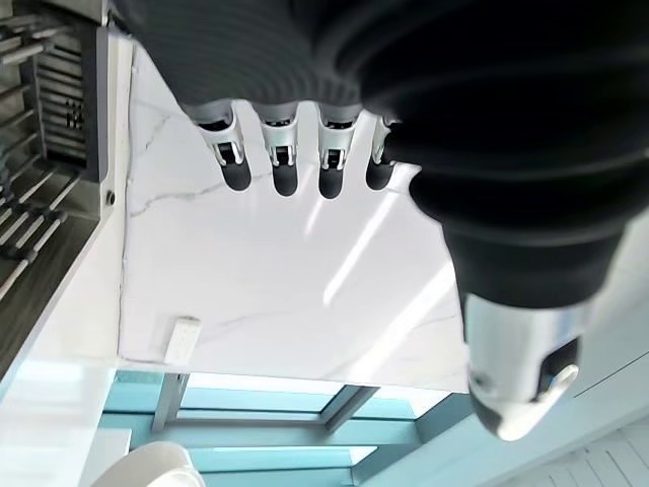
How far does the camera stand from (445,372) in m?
1.371

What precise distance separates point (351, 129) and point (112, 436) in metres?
1.184

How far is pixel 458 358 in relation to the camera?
1302 mm

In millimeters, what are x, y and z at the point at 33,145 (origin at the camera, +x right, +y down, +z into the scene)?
(-367, -144, 387)

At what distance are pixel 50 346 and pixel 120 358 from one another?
630mm

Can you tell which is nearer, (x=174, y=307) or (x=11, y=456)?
(x=11, y=456)

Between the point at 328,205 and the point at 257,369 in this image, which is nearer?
the point at 328,205

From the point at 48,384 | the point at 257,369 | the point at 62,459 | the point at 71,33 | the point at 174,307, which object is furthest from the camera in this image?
the point at 257,369

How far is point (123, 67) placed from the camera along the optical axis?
0.496 meters

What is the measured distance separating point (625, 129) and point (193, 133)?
0.658 m

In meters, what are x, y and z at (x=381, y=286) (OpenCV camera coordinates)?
(0.152, 0.073, 0.923)

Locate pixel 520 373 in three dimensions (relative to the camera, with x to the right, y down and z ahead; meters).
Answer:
(0.039, 0.023, 0.065)

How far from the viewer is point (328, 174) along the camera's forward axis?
0.172 meters

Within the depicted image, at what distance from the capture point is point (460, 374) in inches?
55.44

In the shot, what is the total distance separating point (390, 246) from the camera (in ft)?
2.692

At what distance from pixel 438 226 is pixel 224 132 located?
742mm

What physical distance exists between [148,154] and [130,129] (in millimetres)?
50

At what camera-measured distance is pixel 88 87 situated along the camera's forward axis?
1.256 ft

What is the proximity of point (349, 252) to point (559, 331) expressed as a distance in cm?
76.1

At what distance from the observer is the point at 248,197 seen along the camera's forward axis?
0.681 m

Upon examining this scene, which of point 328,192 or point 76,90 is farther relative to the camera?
point 76,90

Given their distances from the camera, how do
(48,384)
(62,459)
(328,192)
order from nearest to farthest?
(328,192), (48,384), (62,459)

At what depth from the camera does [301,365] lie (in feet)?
3.781
